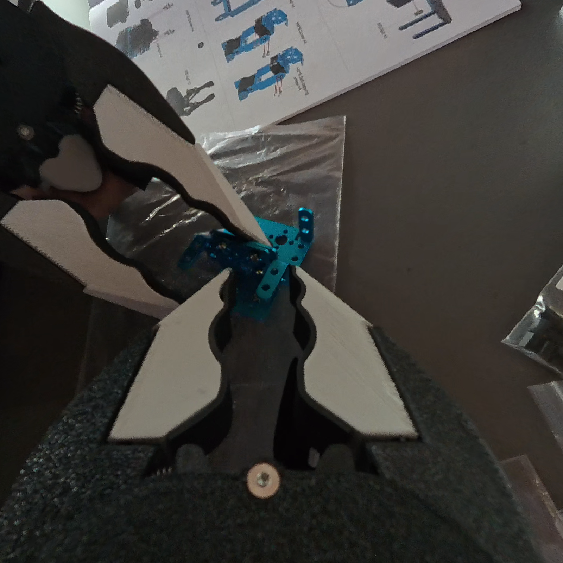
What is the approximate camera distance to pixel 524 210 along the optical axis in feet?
0.529

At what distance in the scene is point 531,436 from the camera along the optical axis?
0.444ft

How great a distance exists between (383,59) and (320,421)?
0.231m

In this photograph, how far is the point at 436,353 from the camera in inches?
6.01

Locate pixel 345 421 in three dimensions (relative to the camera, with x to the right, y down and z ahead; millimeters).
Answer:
(15, 33, 64)

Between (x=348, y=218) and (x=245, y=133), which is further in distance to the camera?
(x=245, y=133)

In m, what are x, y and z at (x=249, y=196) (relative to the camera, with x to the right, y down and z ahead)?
(-0.023, -0.058, 0.200)

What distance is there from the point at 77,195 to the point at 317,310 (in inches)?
5.80

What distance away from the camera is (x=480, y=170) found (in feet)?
0.562

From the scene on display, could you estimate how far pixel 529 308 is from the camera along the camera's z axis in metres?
0.149

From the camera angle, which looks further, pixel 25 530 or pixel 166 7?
pixel 166 7

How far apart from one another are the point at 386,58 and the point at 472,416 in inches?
8.77

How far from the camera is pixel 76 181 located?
14.6 centimetres

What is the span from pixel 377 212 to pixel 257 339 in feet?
0.349

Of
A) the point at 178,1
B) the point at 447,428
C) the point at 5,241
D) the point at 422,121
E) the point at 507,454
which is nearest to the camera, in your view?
the point at 447,428

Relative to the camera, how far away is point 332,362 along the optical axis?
8.0cm

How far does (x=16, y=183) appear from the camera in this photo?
122 millimetres

